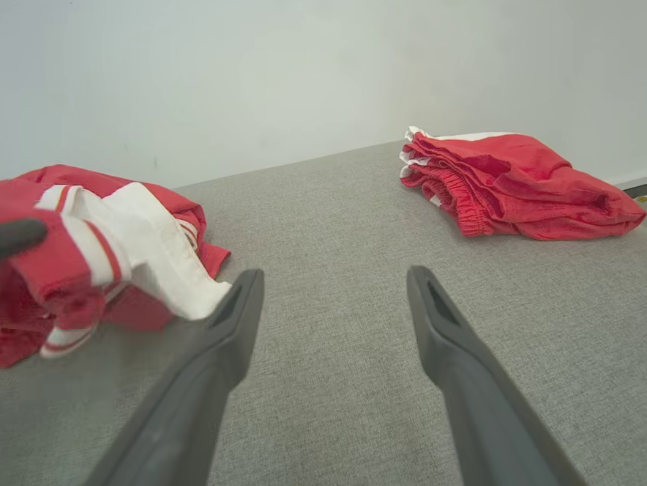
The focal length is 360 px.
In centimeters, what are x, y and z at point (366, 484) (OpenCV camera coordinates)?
(2.0, 11.2, 15.5)

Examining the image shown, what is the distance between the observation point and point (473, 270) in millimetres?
251

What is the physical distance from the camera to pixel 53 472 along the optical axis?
178mm

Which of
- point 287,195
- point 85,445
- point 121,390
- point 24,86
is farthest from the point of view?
point 24,86

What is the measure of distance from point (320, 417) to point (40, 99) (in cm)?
65.5

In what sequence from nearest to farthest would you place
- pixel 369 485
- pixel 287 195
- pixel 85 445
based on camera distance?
pixel 369 485 < pixel 85 445 < pixel 287 195

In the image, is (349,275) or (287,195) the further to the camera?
(287,195)

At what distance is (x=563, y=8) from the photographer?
630 mm

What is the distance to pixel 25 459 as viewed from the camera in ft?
0.605

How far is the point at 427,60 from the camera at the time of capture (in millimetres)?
639

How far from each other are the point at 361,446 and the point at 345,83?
601 mm

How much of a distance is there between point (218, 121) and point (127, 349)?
485 mm

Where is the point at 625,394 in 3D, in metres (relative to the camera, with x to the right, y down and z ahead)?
(0.159, 0.079, 0.169)

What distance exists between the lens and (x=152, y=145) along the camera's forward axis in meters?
0.630

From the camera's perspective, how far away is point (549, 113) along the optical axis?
718mm

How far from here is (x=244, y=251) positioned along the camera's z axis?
0.304m

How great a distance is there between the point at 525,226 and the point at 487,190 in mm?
42

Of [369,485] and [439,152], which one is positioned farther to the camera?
[439,152]

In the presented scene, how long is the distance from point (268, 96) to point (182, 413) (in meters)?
0.630

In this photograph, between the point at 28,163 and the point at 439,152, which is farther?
the point at 28,163

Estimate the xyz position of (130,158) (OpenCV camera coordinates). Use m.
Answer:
(-0.326, -0.142, 0.633)

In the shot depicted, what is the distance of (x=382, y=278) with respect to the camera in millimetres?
257

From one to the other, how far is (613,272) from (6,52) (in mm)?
784
